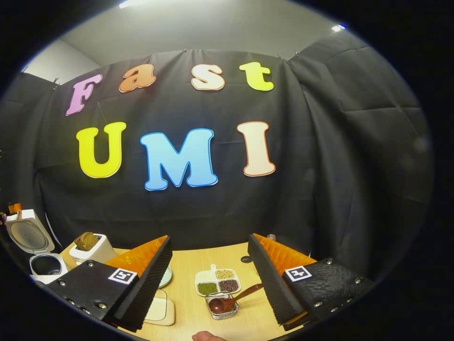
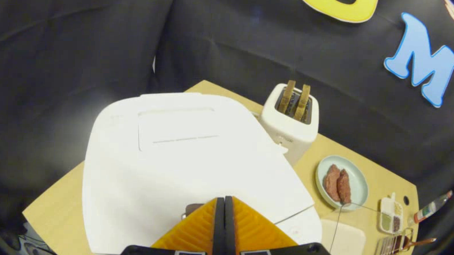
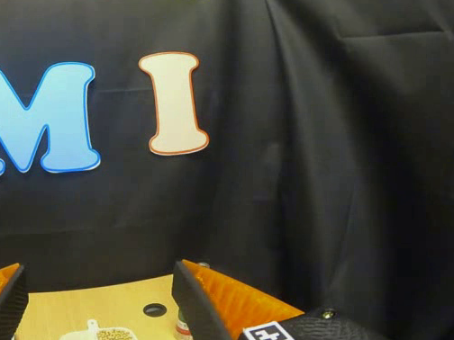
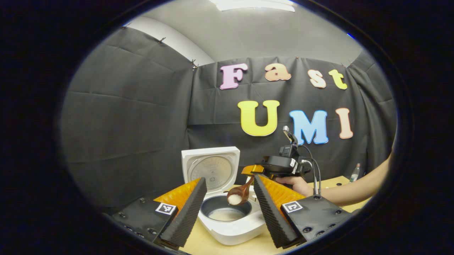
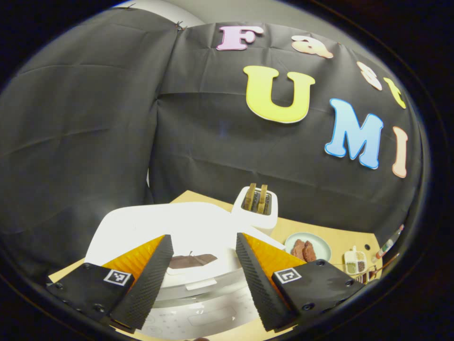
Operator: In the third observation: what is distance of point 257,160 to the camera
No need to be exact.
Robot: 90 cm
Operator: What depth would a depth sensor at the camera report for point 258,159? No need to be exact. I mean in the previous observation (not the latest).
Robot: 89 cm
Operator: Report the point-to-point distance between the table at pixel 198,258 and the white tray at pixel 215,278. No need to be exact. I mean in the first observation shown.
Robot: 18 cm
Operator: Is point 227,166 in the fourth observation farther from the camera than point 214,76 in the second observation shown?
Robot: no
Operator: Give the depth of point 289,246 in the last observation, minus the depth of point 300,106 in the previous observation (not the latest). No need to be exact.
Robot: -32 cm
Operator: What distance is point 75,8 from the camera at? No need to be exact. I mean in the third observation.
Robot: 57 cm
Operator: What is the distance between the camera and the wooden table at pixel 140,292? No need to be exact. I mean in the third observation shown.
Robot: 66 cm
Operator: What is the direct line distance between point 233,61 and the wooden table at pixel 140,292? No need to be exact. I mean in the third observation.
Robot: 80 cm
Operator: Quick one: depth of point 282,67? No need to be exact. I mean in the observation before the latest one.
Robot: 85 cm
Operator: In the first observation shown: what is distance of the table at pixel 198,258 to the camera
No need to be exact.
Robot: 57 cm
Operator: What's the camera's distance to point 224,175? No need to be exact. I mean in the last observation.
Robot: 77 cm
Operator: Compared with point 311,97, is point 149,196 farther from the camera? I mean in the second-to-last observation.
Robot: no
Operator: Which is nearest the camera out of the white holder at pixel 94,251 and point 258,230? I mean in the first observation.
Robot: the white holder at pixel 94,251
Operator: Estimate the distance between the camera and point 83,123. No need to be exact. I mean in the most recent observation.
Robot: 42 cm
